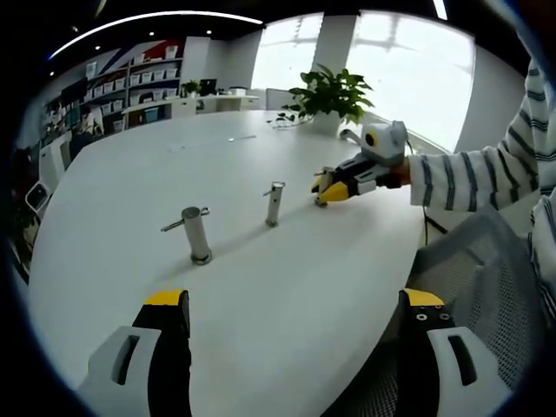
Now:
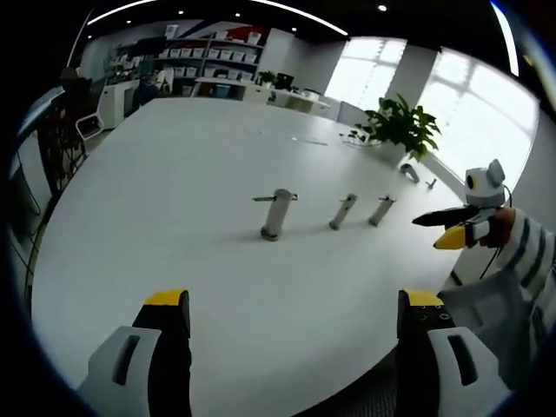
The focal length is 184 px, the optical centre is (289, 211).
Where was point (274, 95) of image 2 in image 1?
[202, 102]
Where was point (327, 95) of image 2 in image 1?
[253, 87]
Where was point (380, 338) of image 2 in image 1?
[361, 328]
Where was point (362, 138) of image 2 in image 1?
[291, 118]
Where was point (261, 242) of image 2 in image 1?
[194, 269]
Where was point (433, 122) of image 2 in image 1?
[361, 81]
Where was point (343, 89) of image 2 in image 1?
[267, 77]
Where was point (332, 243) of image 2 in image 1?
[274, 241]
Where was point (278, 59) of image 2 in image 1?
[198, 66]
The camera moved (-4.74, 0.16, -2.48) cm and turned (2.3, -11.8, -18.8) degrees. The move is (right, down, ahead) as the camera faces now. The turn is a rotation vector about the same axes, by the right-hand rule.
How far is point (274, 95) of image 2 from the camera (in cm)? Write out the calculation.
In image 1: (202, 102)
Lens distortion: too large to triangulate
Depth ≈ 399.4 cm
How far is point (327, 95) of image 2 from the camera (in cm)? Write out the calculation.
In image 1: (253, 87)
Lens distortion: too large to triangulate
Depth ≈ 370.8 cm
